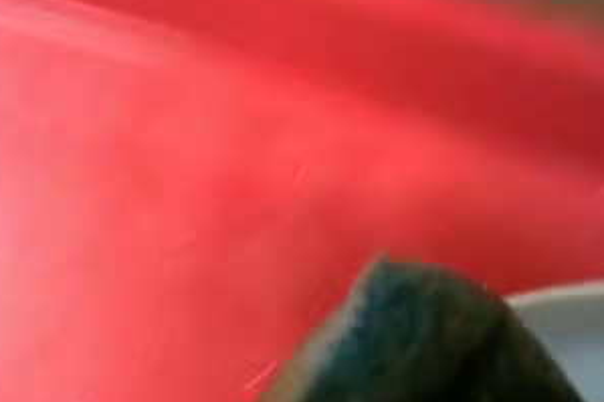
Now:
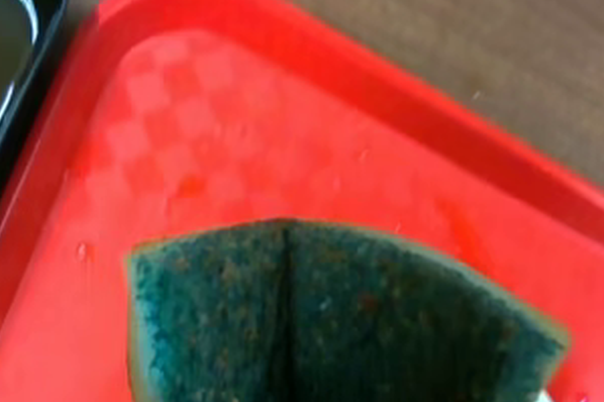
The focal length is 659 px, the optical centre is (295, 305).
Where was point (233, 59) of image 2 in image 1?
out of view
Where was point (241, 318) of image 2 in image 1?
moved
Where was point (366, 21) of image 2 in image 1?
out of view
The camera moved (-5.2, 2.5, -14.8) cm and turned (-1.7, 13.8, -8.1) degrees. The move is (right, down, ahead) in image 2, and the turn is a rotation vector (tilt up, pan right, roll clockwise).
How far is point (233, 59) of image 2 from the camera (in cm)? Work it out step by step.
Match in image 1: out of view, so can't triangulate
Depth by eye: about 23.0 cm
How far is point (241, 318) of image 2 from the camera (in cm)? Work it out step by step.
Match in image 1: it moved, so can't triangulate
Depth by eye: about 7.6 cm
